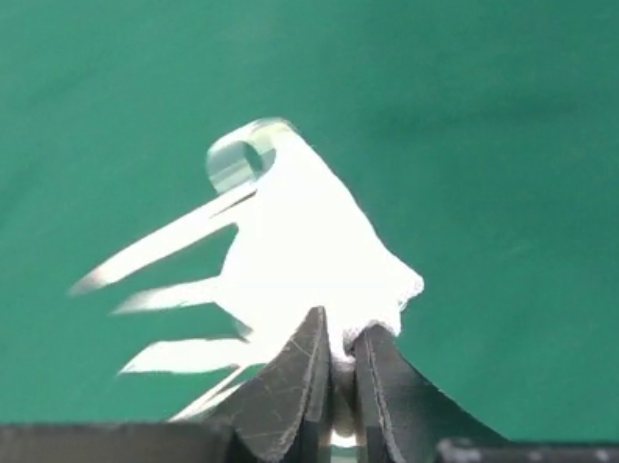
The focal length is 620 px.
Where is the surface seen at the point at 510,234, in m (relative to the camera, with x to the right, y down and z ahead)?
(0.084, 0.001, 0.251)

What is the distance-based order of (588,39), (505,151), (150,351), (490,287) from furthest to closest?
(150,351) > (490,287) > (505,151) > (588,39)

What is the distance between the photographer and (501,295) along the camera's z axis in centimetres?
26.0

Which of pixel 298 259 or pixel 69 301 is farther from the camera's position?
pixel 69 301

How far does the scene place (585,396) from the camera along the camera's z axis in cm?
26.5

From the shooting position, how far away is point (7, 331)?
34.3 cm

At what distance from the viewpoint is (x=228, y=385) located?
1.035 feet

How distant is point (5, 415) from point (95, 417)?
0.201 ft

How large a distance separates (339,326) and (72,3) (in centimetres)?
21.2

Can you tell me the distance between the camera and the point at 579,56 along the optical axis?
0.222 metres

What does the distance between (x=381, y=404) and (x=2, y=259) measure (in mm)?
293

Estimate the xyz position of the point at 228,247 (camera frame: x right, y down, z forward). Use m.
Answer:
(-0.037, 0.007, 0.289)

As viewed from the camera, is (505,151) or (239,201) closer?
(505,151)

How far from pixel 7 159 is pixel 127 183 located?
6.4 centimetres

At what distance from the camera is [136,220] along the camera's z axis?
29.7cm

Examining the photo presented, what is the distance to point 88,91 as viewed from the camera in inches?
11.08

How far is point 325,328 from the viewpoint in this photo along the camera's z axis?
0.130 metres

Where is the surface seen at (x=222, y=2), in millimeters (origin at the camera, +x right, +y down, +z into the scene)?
(-35, -93, 252)

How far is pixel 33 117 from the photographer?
0.294m

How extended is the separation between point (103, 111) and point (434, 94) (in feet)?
0.484

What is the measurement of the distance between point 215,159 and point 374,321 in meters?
0.162

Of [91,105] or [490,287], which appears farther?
[91,105]

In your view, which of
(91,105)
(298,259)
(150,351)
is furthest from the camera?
(150,351)
